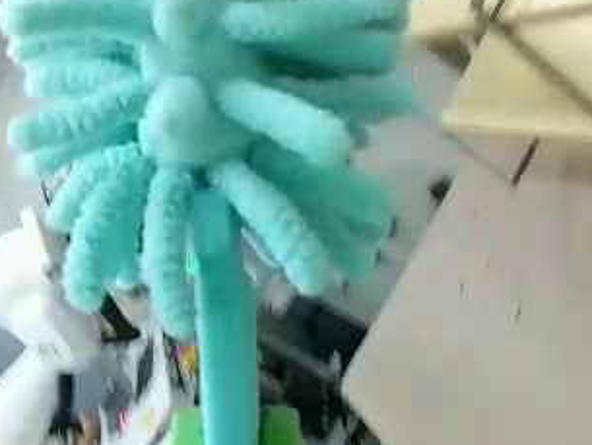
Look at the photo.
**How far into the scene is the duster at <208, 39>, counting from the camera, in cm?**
~9.9 centimetres.

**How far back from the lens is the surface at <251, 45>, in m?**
~0.101 metres.

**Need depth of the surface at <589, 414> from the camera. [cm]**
~69.1 centimetres.

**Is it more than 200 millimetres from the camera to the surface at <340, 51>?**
No.

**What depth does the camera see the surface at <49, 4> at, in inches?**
~4.0 inches.

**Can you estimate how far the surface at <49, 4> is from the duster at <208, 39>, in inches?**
~1.1 inches.

